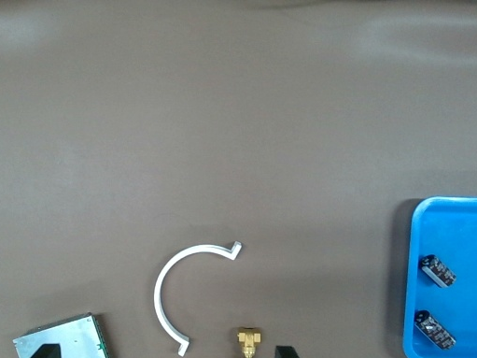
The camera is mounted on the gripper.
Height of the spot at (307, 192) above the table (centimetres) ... 0.0
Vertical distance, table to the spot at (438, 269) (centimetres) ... 3.1
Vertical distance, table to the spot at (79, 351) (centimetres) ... 3.6
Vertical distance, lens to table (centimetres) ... 57.6
